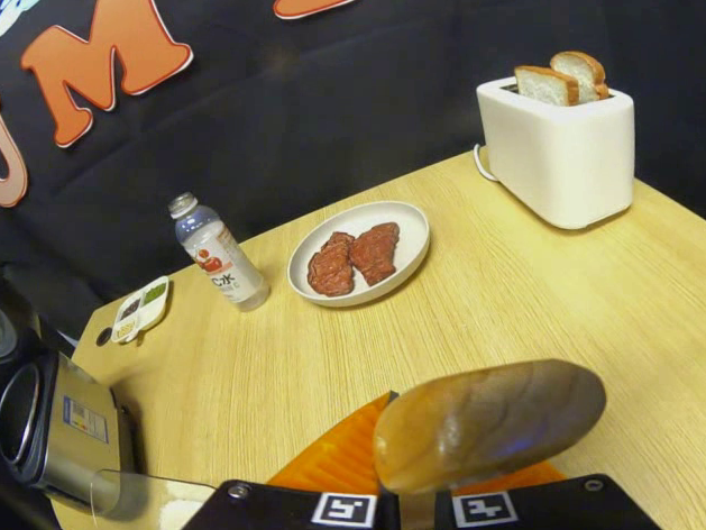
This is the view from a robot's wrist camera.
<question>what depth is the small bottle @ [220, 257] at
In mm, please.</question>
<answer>approx. 416 mm</answer>
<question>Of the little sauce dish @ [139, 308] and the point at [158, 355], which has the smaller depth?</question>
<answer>the point at [158, 355]</answer>
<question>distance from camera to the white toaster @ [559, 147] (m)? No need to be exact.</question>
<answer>approx. 0.27 m</answer>
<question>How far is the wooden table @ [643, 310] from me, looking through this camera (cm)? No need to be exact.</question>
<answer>approx. 23 cm</answer>
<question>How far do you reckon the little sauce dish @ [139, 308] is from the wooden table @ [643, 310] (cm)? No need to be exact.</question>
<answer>approx. 74 cm</answer>
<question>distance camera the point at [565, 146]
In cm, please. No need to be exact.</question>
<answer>approx. 27 cm</answer>
